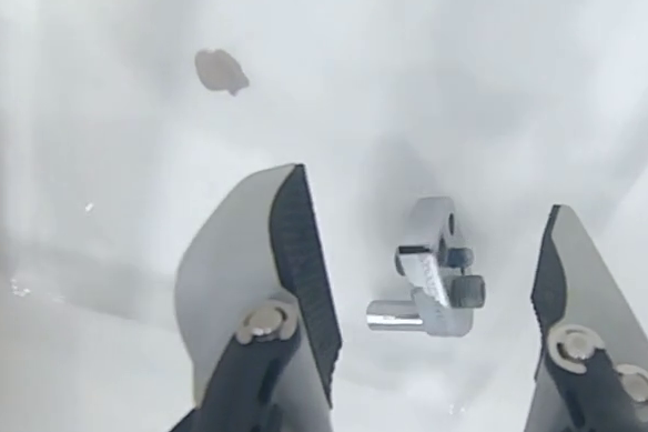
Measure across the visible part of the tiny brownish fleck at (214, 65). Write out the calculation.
Physical size ≈ 1.3 cm
Endpoints: (205, 49), (233, 95)
Size in the image = √((233 − 205)² + (95 − 49)²) = 54 px
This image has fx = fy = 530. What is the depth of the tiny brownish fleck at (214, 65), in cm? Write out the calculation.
Distance from the camera = focal length × physical size / size in the image = 530 × 1.3 / 54 = 12.8 cm
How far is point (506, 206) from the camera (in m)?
0.160
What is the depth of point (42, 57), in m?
0.130
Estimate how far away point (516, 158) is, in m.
0.152
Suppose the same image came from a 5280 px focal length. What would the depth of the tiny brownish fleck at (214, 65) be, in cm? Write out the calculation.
Distance from the camera = focal length × physical size / size in the image = 5280 × 1.3 / 54 = 127.1 cm
